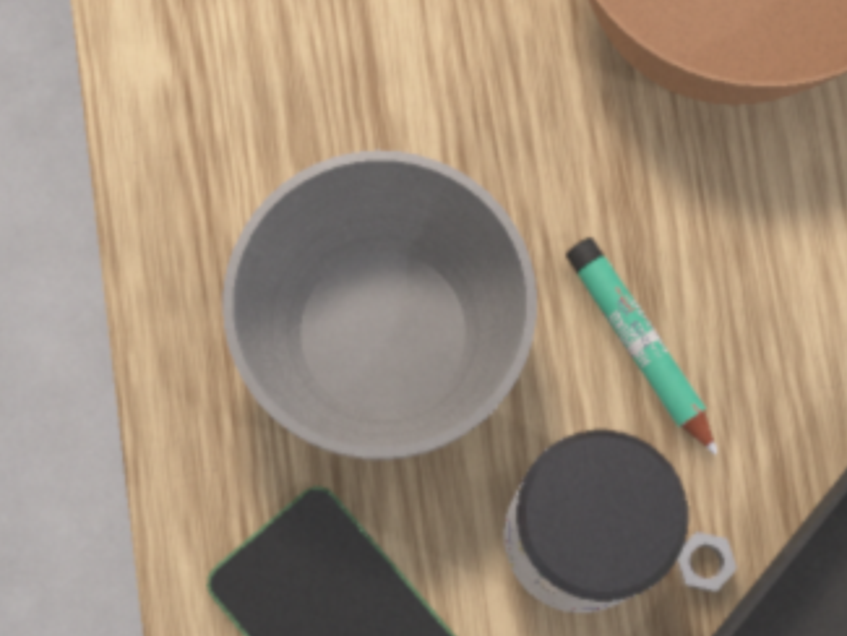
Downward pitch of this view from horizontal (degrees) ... 77 deg
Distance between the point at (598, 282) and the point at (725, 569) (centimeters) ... 15.3 centimetres
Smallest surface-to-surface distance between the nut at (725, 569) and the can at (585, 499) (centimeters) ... 0.9 centimetres
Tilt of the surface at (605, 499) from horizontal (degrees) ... 0 deg
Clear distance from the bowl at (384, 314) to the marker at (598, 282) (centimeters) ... 4.1 centimetres
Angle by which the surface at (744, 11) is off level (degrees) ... 0 deg
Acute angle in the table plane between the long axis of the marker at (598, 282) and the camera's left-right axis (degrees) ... 58 deg
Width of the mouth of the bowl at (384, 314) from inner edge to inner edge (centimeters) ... 13.4 centimetres
